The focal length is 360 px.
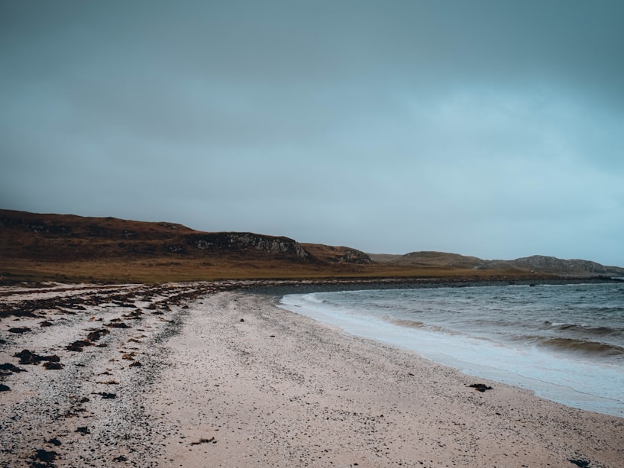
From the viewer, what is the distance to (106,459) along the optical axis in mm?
5601

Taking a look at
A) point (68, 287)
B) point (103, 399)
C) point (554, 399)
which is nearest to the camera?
point (103, 399)

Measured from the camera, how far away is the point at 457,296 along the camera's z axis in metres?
56.2

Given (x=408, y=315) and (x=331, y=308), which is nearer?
(x=408, y=315)

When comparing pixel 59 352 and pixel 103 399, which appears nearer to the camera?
pixel 103 399

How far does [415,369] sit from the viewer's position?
1277cm

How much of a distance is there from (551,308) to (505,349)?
79.6ft

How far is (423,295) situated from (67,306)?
165 ft

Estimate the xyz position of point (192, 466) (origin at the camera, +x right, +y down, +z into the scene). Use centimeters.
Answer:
(-186, 364, 565)

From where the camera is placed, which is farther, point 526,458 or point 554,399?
point 554,399

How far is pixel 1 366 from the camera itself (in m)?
9.49

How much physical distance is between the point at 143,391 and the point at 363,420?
5.33 meters

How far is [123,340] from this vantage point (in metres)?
14.9

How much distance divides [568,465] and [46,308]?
24559 mm

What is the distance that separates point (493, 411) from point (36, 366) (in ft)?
39.8

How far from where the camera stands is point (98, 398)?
8195mm

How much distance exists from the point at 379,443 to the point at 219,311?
24151 millimetres

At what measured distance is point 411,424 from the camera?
312 inches

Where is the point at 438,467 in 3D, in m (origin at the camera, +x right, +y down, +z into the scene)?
(2.14, 3.97, 6.11)

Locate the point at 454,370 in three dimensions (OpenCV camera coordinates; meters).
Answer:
(5.15, 4.98, 13.11)

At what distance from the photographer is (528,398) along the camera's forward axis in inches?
394

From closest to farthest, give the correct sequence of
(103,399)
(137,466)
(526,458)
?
1. (137,466)
2. (526,458)
3. (103,399)

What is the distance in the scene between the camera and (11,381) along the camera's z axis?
28.4 feet
